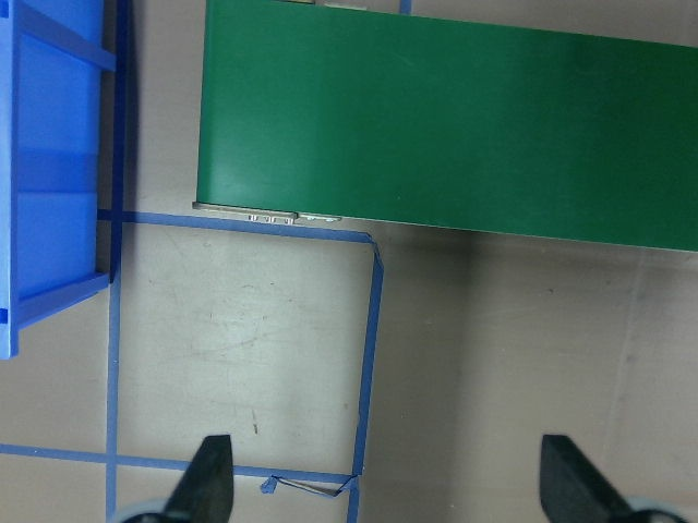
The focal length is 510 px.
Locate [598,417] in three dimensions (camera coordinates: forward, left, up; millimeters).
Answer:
(488, -238, -149)

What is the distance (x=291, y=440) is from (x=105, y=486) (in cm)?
19.1

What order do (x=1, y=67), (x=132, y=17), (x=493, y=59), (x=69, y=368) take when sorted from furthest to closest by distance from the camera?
(x=69, y=368) > (x=132, y=17) > (x=493, y=59) > (x=1, y=67)

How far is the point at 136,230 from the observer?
0.459m

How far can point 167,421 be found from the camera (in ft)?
1.601

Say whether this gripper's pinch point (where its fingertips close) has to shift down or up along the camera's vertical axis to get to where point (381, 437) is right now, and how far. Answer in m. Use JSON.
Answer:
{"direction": "down", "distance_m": 0.111}

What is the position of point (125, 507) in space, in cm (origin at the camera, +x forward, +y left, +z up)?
(50.1, 22.4, -24.2)

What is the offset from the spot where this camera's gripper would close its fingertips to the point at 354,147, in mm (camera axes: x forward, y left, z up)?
(219, 10, 145)

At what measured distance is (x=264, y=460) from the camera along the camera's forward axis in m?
0.494

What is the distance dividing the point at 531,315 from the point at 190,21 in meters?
0.400

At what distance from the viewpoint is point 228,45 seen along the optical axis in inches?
14.45

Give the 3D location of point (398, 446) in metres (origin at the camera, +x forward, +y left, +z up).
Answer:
(0.492, -0.045, -0.178)

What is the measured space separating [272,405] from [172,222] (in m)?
0.196

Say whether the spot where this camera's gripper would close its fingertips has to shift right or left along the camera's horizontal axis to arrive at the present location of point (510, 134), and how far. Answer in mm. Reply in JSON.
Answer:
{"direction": "right", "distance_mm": 107}

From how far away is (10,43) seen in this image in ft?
0.990

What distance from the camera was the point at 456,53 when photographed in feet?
1.215

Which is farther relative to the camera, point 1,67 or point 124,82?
point 124,82

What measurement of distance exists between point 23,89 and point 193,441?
13.20 inches

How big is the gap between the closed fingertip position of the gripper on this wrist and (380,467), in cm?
36.5

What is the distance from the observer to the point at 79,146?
412 millimetres

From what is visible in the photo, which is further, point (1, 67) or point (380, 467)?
point (380, 467)

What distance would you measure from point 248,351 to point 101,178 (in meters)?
0.204

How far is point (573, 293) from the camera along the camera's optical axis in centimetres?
46.9

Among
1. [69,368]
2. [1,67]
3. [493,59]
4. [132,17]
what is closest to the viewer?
[1,67]

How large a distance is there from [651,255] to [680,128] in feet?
0.426

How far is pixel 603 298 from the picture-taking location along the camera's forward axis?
0.470 metres

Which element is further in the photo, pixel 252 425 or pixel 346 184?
pixel 252 425
